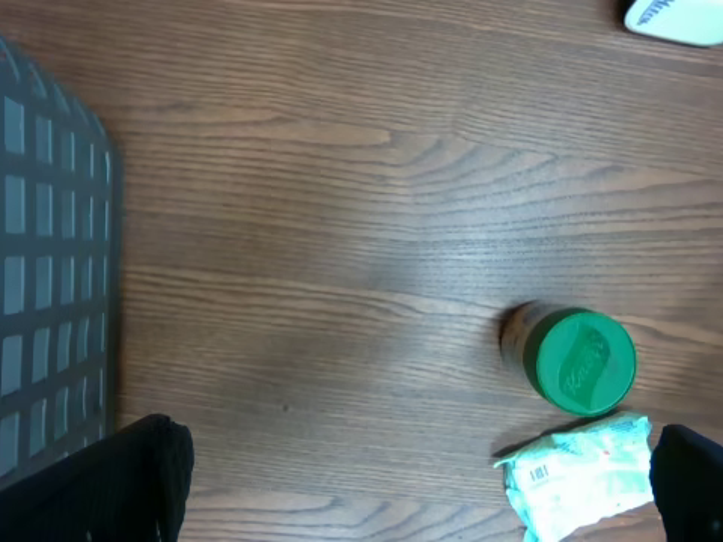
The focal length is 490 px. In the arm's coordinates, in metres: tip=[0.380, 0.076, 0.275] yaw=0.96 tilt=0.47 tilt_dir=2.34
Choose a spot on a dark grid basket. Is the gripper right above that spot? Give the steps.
Dark grid basket: pixel (26, 152)
Going straight down, the gripper lands at: (380, 317)
Gap right in the picture ≈ -0.169 m
Gap up in the picture ≈ 0.088 m
Picture right, in the arm's axes = (cos(yaw), sin(yaw)) = (cos(0.96), sin(0.96)) = (0.574, 0.819)
Picture up, in the arm's axes = (-sin(yaw), cos(yaw)) = (-0.819, 0.574)
Move = gap right × picture right + gap up × picture up = -0.169 × (0.574, 0.819) + 0.088 × (-0.819, 0.574) = (-0.169, -0.088) m
New position = tip + move = (0.380, 0.076) + (-0.169, -0.088) = (0.211, -0.012) m
Distance to move = √((-0.169)² + (-0.088)²) = 0.191 m
Lined up (within 0.02 m)? 0.191 ≥ 0.02, so no
